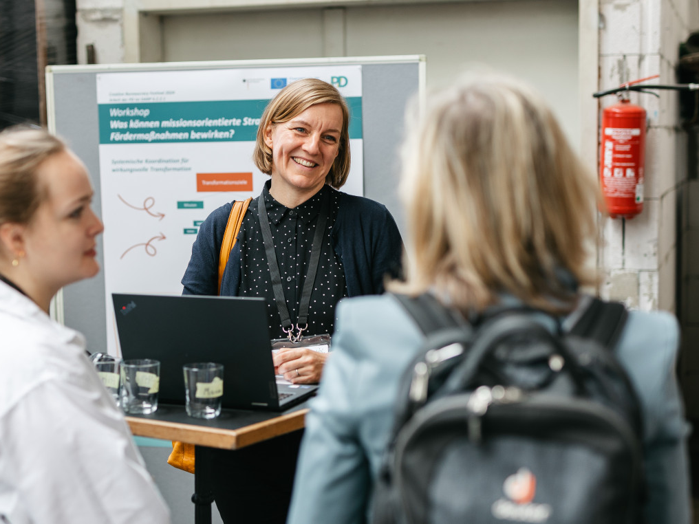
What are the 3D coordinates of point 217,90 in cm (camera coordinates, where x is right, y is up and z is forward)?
(-48, 62, 290)

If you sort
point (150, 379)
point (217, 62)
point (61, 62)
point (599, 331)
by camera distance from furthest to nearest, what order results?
1. point (61, 62)
2. point (217, 62)
3. point (150, 379)
4. point (599, 331)

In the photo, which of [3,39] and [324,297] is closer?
[324,297]

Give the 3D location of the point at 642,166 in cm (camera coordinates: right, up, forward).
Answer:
(113, 37, 321)

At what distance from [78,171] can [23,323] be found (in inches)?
10.5

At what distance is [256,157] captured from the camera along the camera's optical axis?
2181mm

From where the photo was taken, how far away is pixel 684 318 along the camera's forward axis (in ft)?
14.0

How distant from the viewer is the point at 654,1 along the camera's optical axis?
10.6 ft

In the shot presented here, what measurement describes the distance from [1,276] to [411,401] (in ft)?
2.40

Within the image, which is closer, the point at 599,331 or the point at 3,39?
the point at 599,331

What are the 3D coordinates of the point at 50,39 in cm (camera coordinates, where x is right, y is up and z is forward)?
(-125, 93, 335)

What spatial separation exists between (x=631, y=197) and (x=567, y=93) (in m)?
0.61

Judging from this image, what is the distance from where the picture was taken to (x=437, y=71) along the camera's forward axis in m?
3.62

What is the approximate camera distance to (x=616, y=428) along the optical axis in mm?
775

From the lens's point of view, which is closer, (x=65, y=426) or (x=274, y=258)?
(x=65, y=426)

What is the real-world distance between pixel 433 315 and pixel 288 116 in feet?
4.21

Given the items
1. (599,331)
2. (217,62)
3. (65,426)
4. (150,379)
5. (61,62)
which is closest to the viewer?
(599,331)

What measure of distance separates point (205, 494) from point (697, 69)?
3.03 m

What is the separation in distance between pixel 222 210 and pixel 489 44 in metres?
1.92

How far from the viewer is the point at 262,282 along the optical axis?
6.63ft

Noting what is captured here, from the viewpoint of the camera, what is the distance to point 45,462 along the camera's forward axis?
3.55ft

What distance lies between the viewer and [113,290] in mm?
2986

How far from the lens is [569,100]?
3545 mm
